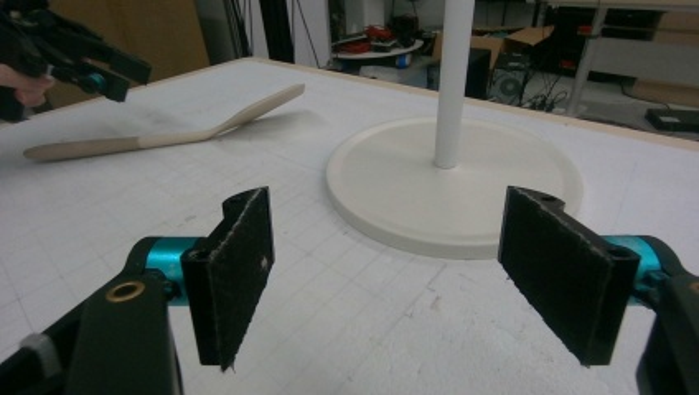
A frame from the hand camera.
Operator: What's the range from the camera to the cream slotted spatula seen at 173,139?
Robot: 402 mm
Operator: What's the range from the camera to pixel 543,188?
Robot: 269 mm
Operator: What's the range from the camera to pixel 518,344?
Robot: 180 mm
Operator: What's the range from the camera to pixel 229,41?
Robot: 2202 mm
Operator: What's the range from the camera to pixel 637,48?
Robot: 1519 mm
